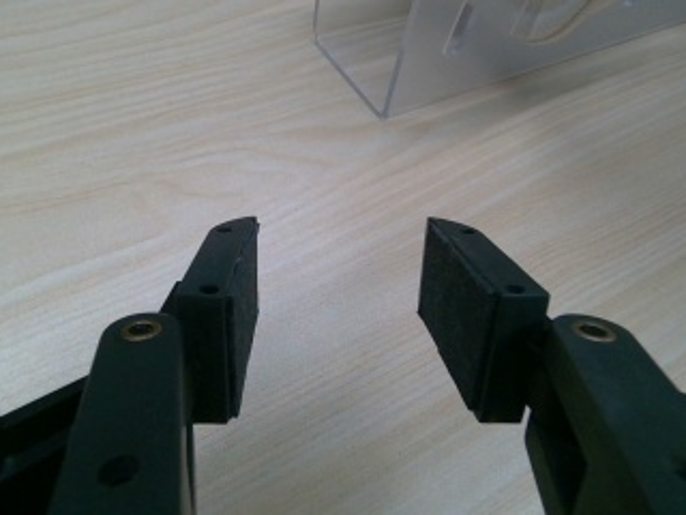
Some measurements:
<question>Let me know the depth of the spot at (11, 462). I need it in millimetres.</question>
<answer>Approximately 58 millimetres.</answer>
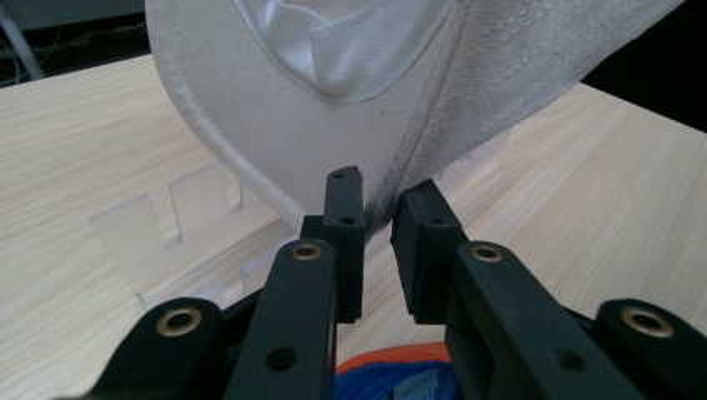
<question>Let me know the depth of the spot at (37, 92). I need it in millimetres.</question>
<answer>Approximately 331 millimetres.</answer>
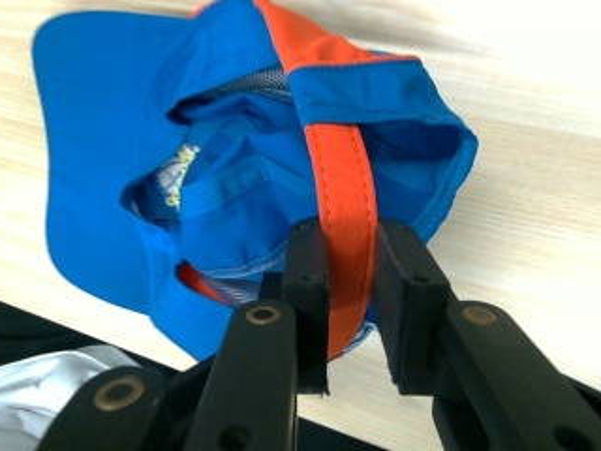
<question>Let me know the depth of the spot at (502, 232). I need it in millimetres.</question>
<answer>Approximately 200 millimetres.</answer>
